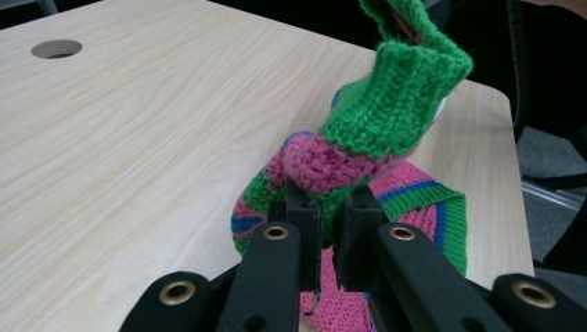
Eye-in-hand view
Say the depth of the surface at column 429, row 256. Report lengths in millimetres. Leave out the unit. 63
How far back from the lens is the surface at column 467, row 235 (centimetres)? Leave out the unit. 23.3
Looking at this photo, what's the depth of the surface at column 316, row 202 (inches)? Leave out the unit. 3.4
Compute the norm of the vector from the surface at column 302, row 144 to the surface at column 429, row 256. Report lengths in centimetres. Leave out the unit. 4.5
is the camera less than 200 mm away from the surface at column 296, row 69 no
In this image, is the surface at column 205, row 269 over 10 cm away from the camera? yes
